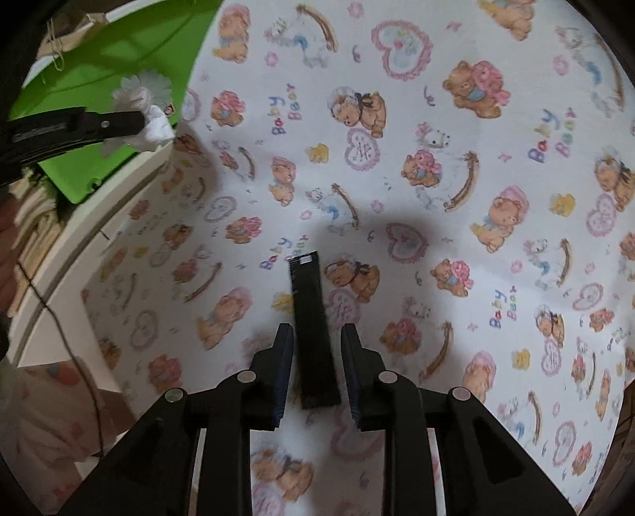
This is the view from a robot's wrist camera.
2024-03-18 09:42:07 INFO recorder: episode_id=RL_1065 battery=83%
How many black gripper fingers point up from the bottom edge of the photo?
There are two black gripper fingers.
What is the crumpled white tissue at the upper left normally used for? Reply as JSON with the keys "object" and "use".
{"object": "tissue", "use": "wiping or cleaning up"}
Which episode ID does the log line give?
The episode ID in the log line is RL_1065.
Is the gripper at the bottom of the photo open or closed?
Open, with a gap between the jaws
How far off is the teddy-bear cloth at column 437, row 179 from whoever took this picture in cm?
12.2 cm.
